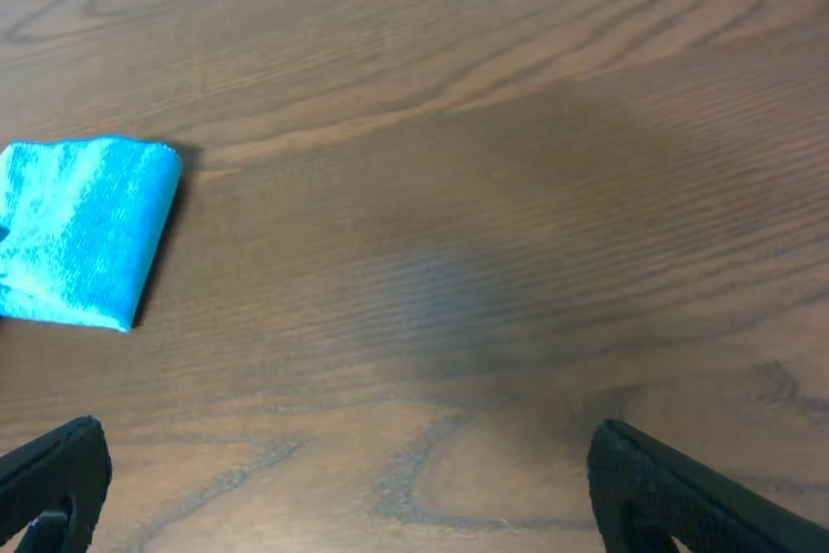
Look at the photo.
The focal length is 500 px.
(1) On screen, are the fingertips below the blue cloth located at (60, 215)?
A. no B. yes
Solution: B.
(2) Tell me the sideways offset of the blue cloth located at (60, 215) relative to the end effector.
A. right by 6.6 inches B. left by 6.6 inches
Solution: B.
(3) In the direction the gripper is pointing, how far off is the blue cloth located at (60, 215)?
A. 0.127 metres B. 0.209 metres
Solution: B.
